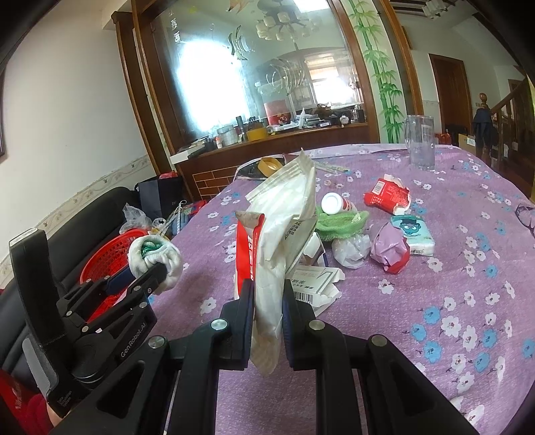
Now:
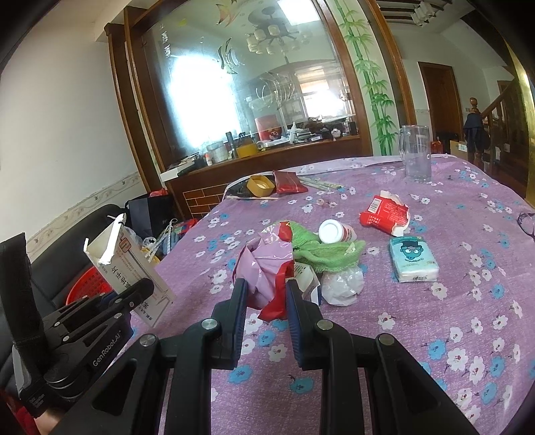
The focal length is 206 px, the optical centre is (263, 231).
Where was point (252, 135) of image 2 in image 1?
[261, 119]
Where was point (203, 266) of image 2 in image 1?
[218, 238]
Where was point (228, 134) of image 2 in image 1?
[238, 118]
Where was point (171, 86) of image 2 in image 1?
[180, 71]
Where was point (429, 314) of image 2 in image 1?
[425, 283]
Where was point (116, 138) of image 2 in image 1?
[125, 122]
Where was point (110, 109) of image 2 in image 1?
[119, 95]
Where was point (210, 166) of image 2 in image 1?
[220, 149]
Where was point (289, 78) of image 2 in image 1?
[299, 64]
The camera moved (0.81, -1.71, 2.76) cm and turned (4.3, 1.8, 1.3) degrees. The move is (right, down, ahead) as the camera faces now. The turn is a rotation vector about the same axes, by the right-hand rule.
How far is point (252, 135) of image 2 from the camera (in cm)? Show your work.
Same point in image 1: (261, 119)
Lens distortion: too large to triangulate
Estimated depth ≈ 104.5 cm
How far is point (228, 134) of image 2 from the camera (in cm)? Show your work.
Same point in image 1: (238, 118)
Lens distortion: too large to triangulate
Estimated depth ≈ 107.1 cm
